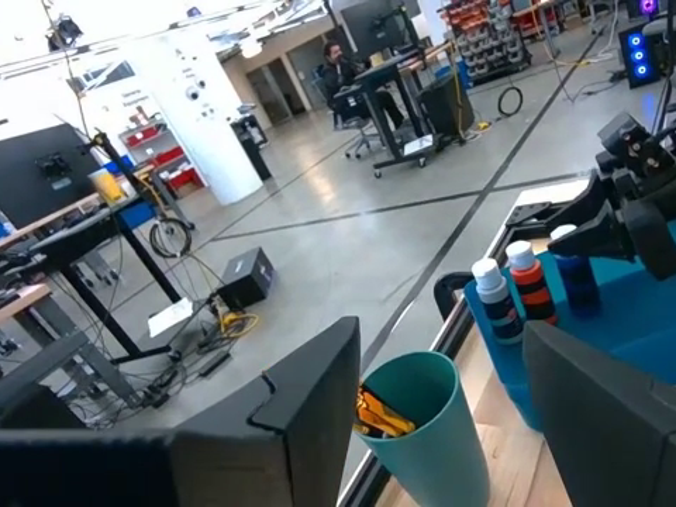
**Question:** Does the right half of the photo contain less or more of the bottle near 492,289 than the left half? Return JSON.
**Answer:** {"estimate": "more"}

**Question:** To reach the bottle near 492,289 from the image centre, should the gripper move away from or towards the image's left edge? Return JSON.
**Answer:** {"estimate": "away from"}

